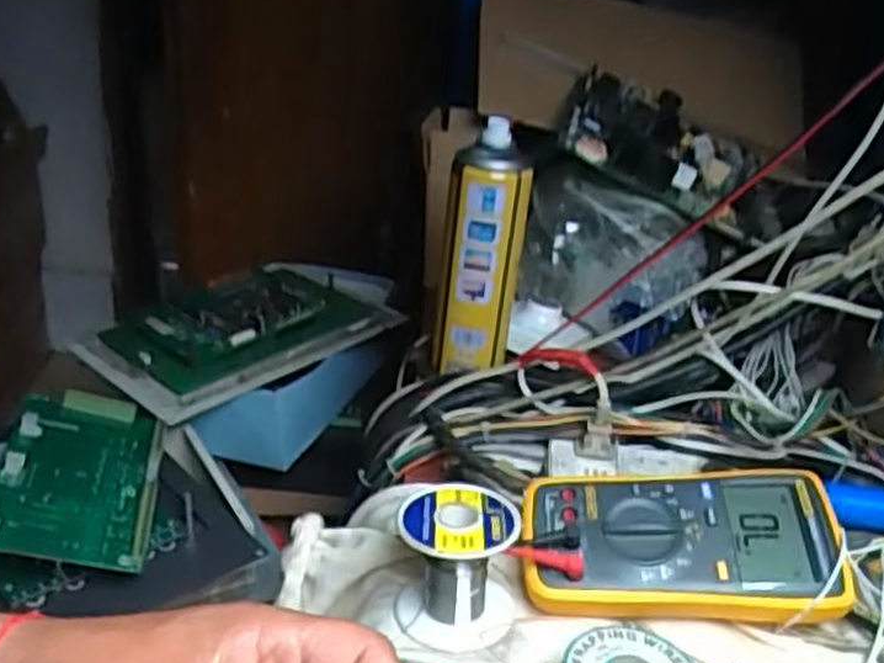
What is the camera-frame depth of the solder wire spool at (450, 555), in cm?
47.7
